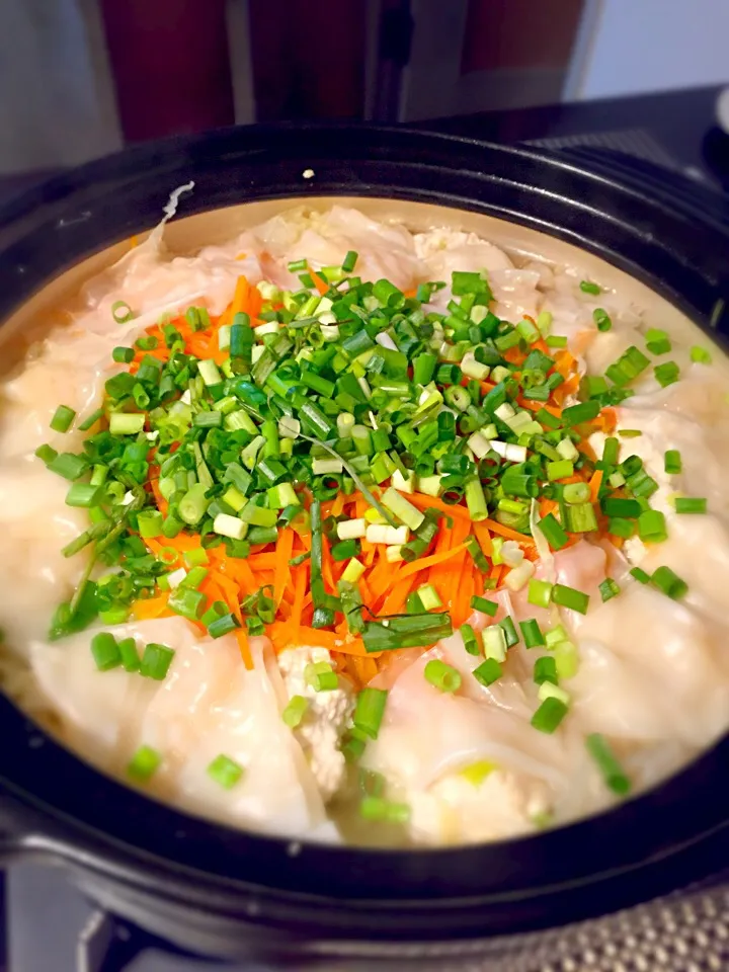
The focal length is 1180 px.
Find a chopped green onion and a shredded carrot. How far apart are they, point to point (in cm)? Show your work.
Chopped green onion: at (608, 764), depth ≈ 33.8 cm
Shredded carrot: at (282, 563), depth ≈ 36.5 cm
Difference across the image ≈ 11.0 cm
Depth difference = 36.5 − 33.8 = 2.7 cm
Distance = √(difference across the image² + depth difference²) = √(11.0² + 2.7²) = 11.3 cm
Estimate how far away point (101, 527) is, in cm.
37.6
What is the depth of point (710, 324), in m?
0.443
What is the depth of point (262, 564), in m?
0.367
